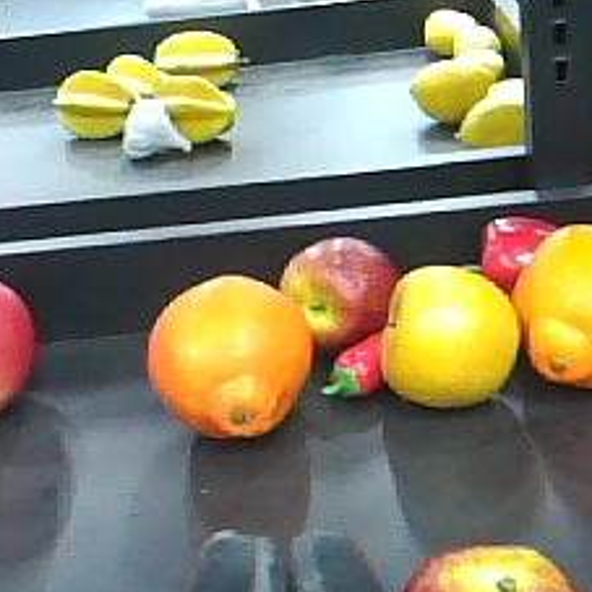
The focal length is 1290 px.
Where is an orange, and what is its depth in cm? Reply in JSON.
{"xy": [228, 350], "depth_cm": 70.7}
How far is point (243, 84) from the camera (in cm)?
156.4
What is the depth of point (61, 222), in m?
0.984
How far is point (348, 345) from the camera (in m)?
0.809
